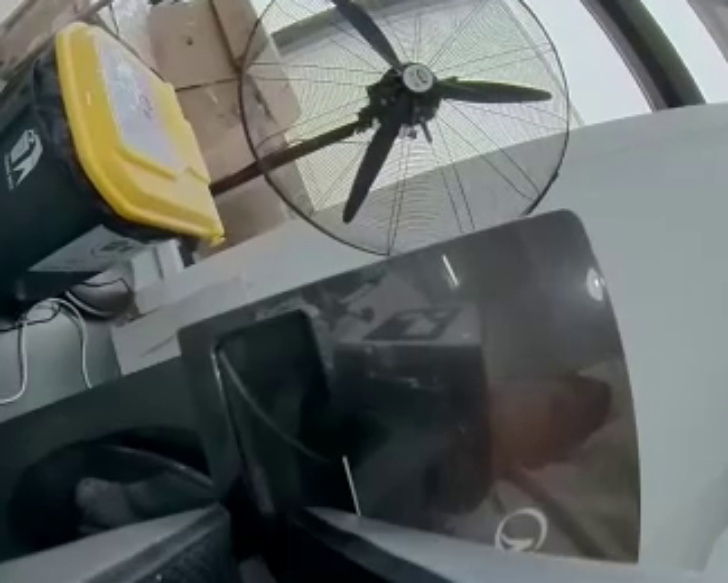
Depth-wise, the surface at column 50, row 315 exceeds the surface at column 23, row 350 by 0.123 m.
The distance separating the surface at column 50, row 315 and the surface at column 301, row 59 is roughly 1.508 m.
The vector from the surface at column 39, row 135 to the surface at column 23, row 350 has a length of 0.568 m.
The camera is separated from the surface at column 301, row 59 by 1.463 m.
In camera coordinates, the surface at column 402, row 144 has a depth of 0.831 m.
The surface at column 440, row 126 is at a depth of 0.846 m.
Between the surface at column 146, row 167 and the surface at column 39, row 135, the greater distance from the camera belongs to the surface at column 146, row 167.
